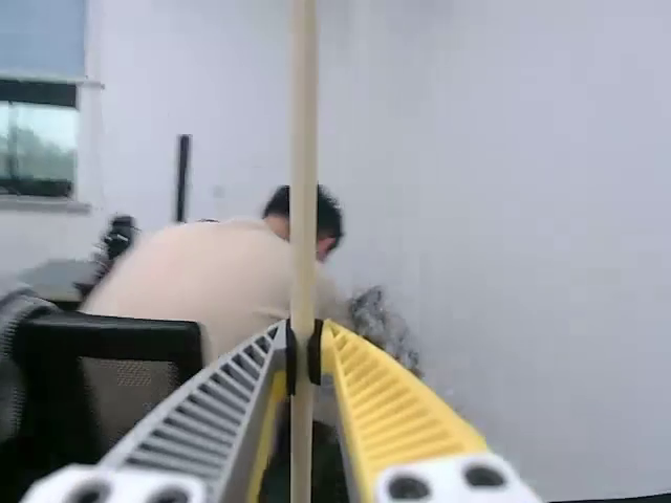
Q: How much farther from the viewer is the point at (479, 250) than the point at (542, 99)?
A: That's about 16.1 cm.
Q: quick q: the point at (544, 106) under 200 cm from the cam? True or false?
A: True.
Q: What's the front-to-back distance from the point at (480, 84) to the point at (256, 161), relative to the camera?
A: 173.3 cm behind.
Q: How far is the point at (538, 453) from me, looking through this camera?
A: About 96.1 cm from the camera.
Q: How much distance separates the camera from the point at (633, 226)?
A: Roughly 81.3 cm from the viewpoint.
